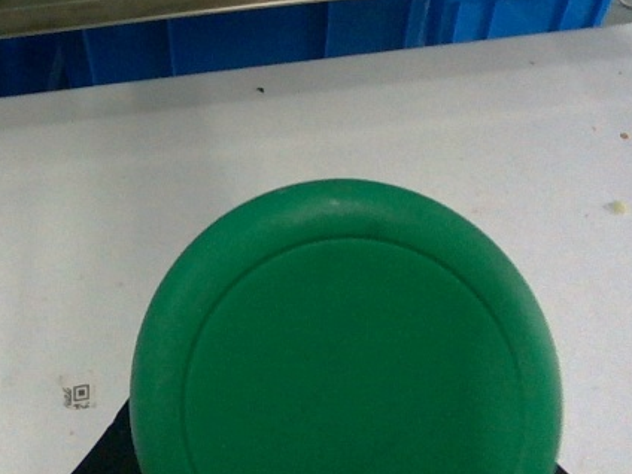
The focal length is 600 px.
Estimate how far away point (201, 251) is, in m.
0.065
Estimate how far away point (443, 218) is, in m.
0.064
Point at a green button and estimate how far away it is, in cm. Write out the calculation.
Position in the image: (346, 359)
Edges: (134, 354), (556, 354)
Size in pixels = 556 - 134 = 422 px
Physical size ~ 4.7 cm
Distance from the camera = focal length * physical size / size in pixels = 600 * 4.7 / 422 = 6.7 cm
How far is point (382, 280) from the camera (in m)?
0.064
